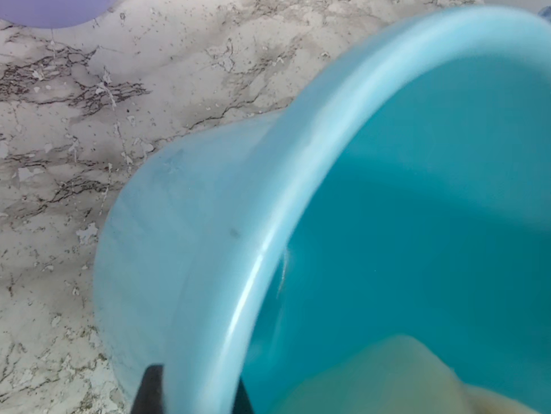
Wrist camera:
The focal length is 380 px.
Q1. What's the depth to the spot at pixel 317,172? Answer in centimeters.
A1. 7.0 cm.

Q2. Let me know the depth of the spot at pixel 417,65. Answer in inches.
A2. 3.3 in.

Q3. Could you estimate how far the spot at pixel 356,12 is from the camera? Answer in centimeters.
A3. 47.9 cm.

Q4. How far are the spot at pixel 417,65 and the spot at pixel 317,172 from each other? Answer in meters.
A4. 0.032 m.

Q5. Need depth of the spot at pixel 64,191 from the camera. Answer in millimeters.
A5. 251 mm.

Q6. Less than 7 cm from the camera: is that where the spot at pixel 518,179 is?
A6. No.

